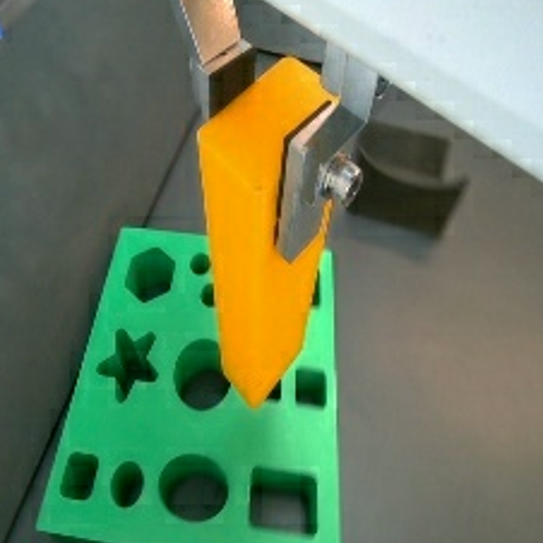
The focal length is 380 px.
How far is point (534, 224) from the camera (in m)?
0.48
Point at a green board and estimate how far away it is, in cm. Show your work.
Location: (157, 455)
Endpoints: (79, 385), (334, 419)
Size in the image = √((334 − 79)² + (419 − 385)²) = 257 px
Actual size ≈ 22.5 cm
Depth = focal length × actual size ÷ size in the image = 380 × 22.5 ÷ 257 = 33.3 cm
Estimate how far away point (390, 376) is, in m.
0.39
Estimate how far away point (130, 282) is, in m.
0.40
